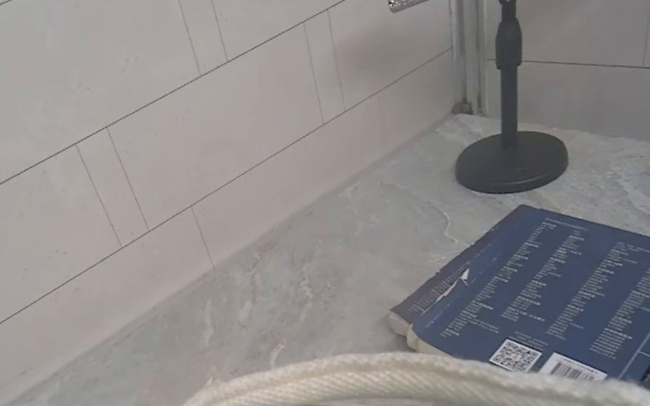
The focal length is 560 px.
1. dist pixel (x=608, y=345) to pixel (x=363, y=234)?
a) 621 mm b) 1353 mm c) 285 mm
c
2. Tell me the distance from the viewpoint to pixel (x=152, y=328).
a) 574 mm b) 4767 mm c) 1163 mm d) 2354 mm
a
3. Between pixel (x=323, y=47) and pixel (x=16, y=42), which is nearer the lens?
a) pixel (x=16, y=42) b) pixel (x=323, y=47)
a
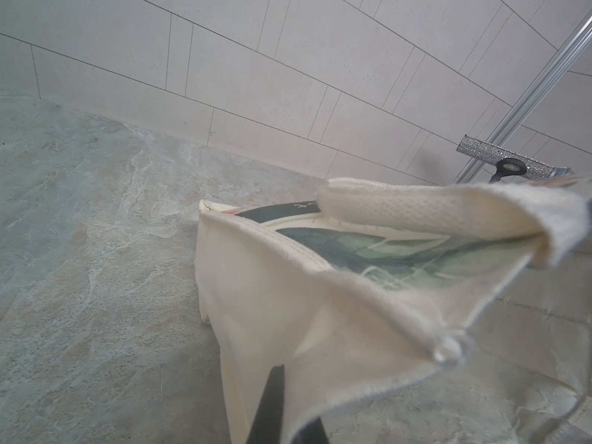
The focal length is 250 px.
4. dist pixel (x=243, y=148) to pixel (x=15, y=157)?
a) 389 mm b) 186 mm
a
5. Tell me the distance from the viewpoint to pixel (x=520, y=120).
a) 1346 mm b) 220 mm c) 736 mm d) 403 mm
c
6. Between pixel (x=243, y=148) and pixel (x=15, y=157), which is nearer the lens?
a) pixel (x=243, y=148) b) pixel (x=15, y=157)
b
